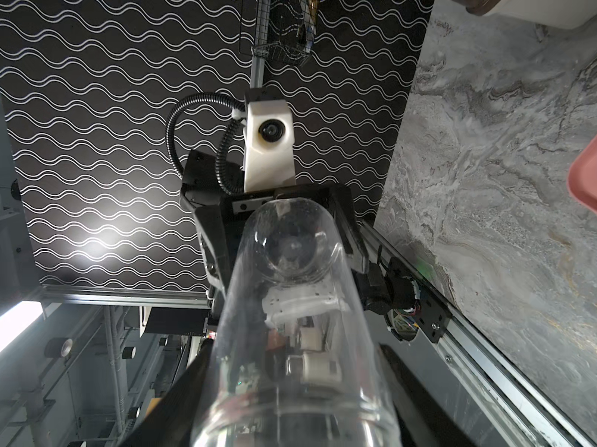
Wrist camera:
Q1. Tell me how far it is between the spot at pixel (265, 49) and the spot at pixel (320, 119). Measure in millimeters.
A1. 207

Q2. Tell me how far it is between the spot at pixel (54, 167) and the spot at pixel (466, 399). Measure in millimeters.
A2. 961

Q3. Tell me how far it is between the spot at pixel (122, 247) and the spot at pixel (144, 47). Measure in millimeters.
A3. 475

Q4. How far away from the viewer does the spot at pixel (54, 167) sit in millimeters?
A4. 599

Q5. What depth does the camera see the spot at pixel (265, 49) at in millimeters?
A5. 580

